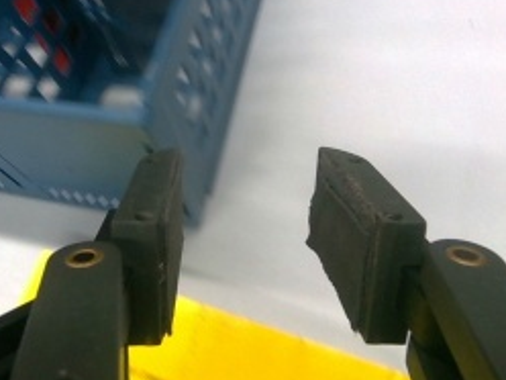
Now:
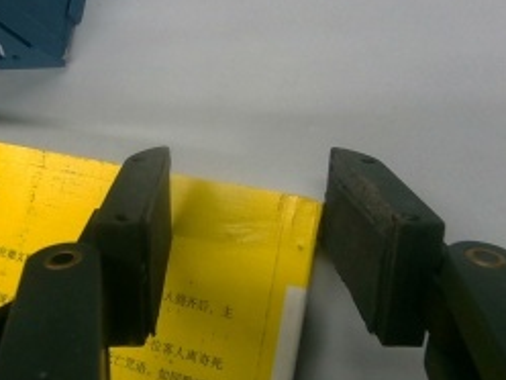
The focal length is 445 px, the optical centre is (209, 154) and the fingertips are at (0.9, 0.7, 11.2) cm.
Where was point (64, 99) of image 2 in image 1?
[203, 256]
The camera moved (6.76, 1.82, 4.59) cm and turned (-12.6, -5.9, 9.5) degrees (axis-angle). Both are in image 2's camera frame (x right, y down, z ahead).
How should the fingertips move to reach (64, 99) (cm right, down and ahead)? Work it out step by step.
Same point in image 1: (203, 256)
Lens distortion: small
Corrected for the turn = (203, 256) rotated by (12.6, 5.9, -9.5) degrees = (257, 153)
Parallax in x = 257 − 64 = 193 px
Pixels from centre = 257 − 209 = 48 px
Depth = (focal length × move right − pixels from centre × move ahead) ÷ parallax = (445 × 6.76 − 48 × 4.59) ÷ 193 = (3008.2 − 220.32) ÷ 193 = 2787.88 ÷ 193 = 14.4 cm
Right of the camera = (x − centre x) × depth ÷ focal length = (64 − 209) × 14.4 ÷ 445 = -4.7 cm
Down from the camera = (y − centre y) × depth ÷ focal length = (99 − 154) × 14.4 ÷ 445 = -1.8 cm
From the fingertips = (right, down, depth) − fingertips = (-4.7, -1.8, 14.4) − (0.9, 0.7, 11.2) = (-5.6, -2.5, 3.2) cm
Is that point where the fingertips would close? no
